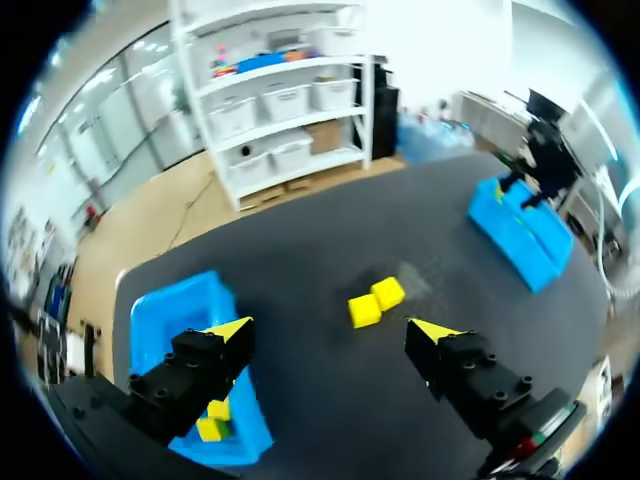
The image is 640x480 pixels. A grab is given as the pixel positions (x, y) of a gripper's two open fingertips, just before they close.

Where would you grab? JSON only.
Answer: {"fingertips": [[361, 289], [388, 323]]}

